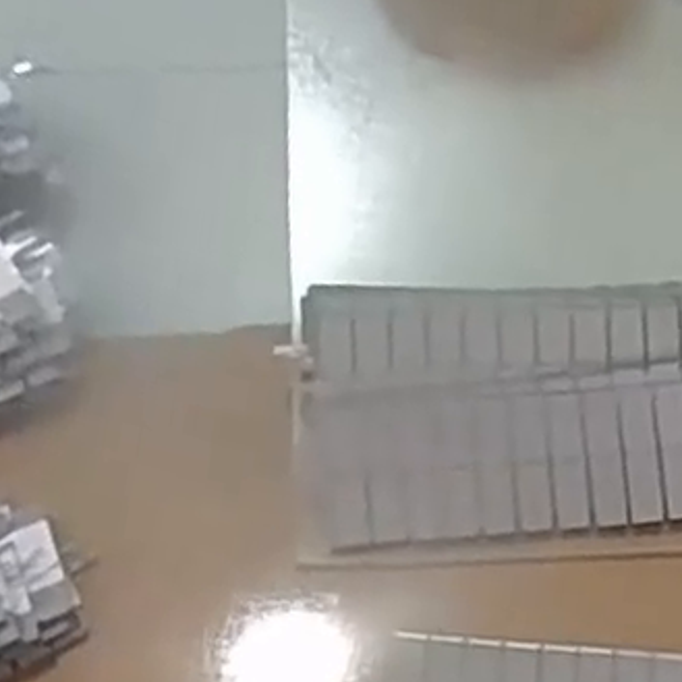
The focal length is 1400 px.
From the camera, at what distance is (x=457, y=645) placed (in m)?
0.386

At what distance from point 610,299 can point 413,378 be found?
61 millimetres

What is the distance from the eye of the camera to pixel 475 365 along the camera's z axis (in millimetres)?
404

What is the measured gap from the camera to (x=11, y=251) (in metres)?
0.427

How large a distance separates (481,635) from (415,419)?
6.5 cm

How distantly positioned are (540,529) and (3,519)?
15.4cm

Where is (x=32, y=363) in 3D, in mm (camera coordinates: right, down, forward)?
(-90, 7, 426)

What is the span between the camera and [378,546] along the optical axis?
400 millimetres

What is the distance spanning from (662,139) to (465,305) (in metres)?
0.116

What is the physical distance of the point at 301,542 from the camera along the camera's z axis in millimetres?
401

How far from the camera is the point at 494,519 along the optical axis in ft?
1.320

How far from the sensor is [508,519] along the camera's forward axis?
402mm

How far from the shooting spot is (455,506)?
401 mm

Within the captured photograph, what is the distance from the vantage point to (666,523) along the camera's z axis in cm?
39.9

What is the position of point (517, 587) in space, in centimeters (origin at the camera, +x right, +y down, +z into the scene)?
(5.0, 7.0, 39.4)

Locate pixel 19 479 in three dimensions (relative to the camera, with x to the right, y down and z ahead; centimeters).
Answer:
(-9.4, 4.1, 42.0)
